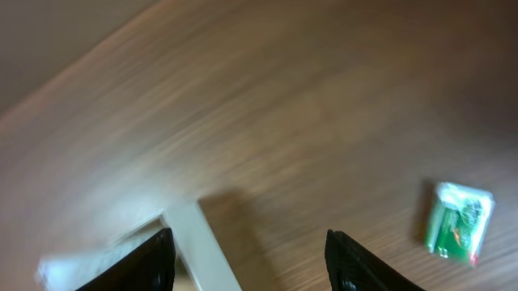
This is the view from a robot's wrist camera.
The longest visible dimension of the small green pack at (464, 203) is 9.6 cm.
Seen from the camera, the small green pack at (464, 203) lies at a depth of 33.3 cm.
